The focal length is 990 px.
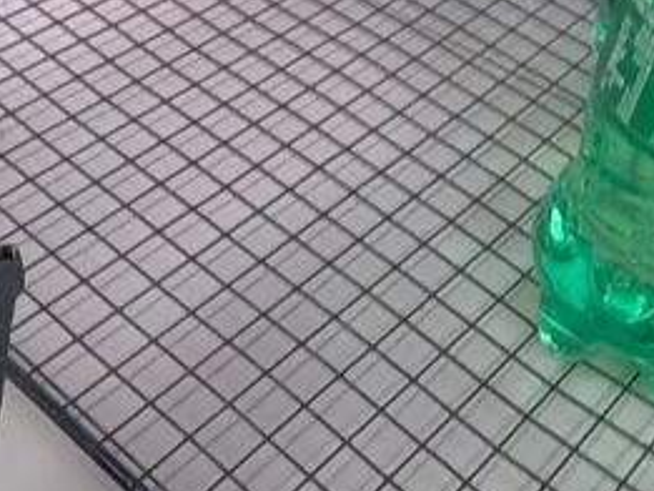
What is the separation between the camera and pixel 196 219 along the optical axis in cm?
27.4

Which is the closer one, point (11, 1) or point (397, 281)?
point (397, 281)

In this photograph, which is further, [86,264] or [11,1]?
[11,1]

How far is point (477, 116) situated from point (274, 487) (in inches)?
5.91

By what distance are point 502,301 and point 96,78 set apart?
14.4 centimetres

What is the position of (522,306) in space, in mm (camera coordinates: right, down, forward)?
(52, 16, 271)

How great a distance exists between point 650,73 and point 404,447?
10.1 cm

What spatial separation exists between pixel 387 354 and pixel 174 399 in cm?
5.6

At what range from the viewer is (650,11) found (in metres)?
0.191

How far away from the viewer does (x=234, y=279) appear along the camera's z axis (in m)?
0.262

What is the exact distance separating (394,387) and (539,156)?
0.338 feet

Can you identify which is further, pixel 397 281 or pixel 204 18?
pixel 204 18

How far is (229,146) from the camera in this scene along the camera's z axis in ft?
0.974

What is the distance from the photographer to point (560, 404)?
250 millimetres

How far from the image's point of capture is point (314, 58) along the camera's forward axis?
331 millimetres

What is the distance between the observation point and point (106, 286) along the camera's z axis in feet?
0.834

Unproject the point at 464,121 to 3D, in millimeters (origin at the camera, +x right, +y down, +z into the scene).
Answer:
(44, -40, 320)

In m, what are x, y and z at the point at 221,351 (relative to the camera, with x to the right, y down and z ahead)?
(-0.026, 0.026, 0.245)

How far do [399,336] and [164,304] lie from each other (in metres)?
0.061

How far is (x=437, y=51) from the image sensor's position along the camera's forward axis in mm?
343

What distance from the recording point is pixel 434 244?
0.281 m
